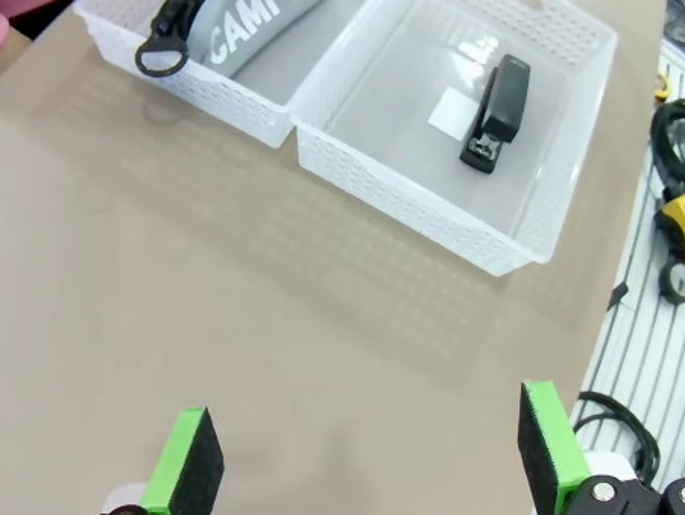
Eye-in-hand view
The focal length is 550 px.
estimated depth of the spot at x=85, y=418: 36 cm
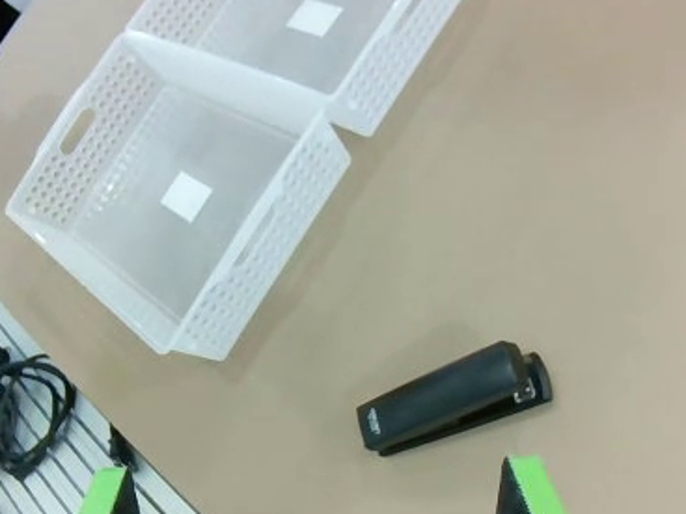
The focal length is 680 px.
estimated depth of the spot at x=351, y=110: 50 cm
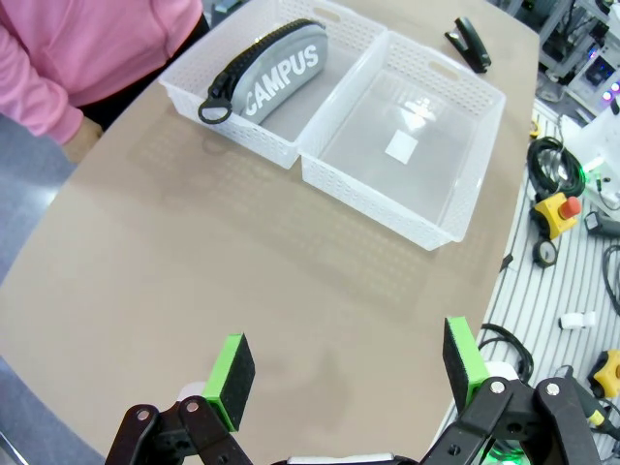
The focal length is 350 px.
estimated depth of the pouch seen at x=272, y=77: 45 cm
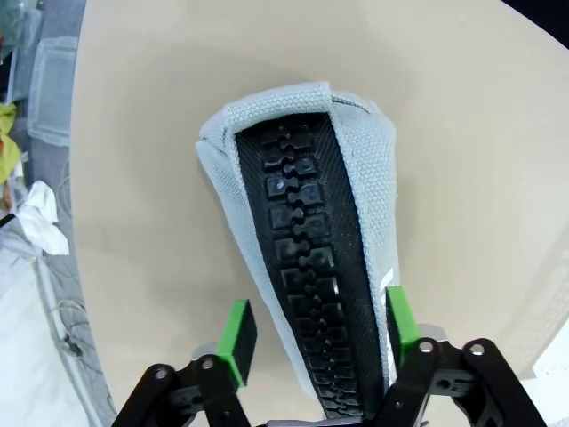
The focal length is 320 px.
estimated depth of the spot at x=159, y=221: 17 cm
